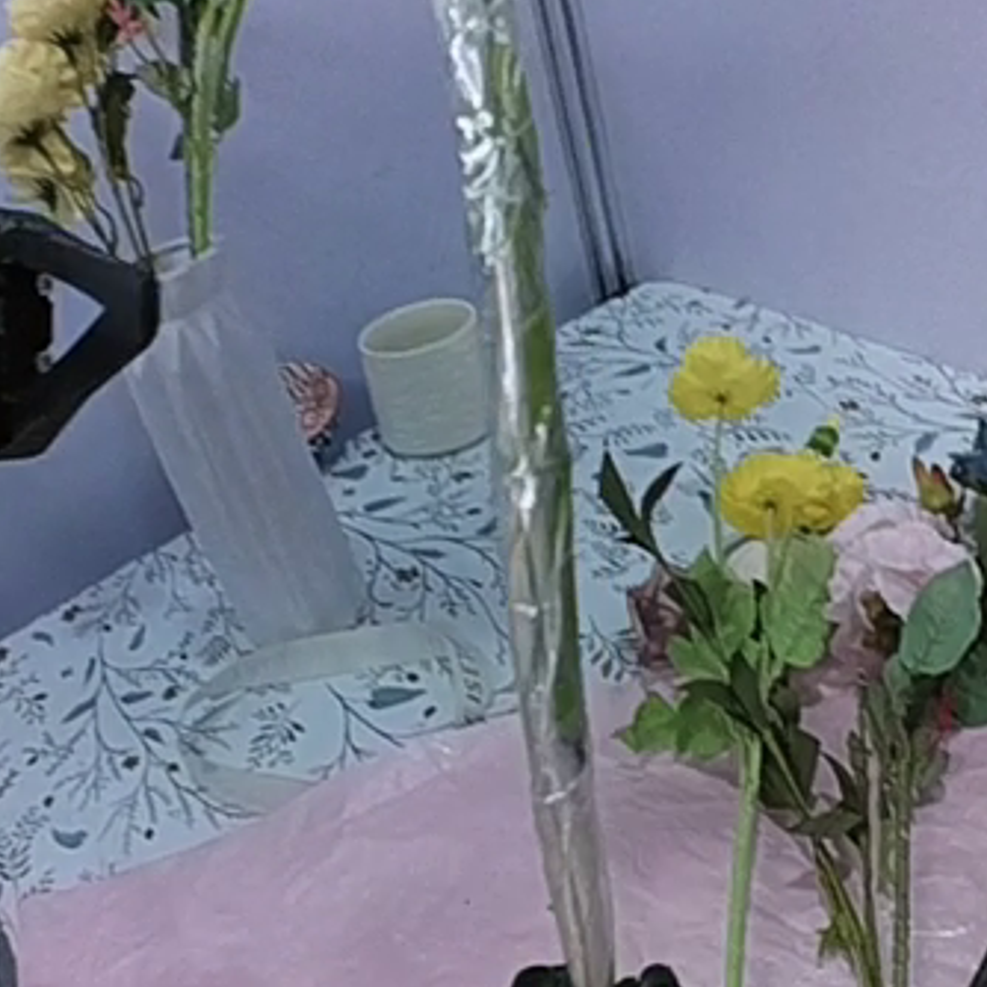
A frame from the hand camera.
Is the strip of image to the left of the green leaf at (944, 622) narrower than the strip to its right?
Answer: No.
If a sideways scanning beam hits the vase after the green leaf, is it travelling toward the right or left?
Answer: Left.
If the vase were dragged vertically to the bottom of the photo, would the bottom-right quarter contain it?
Answer: No.
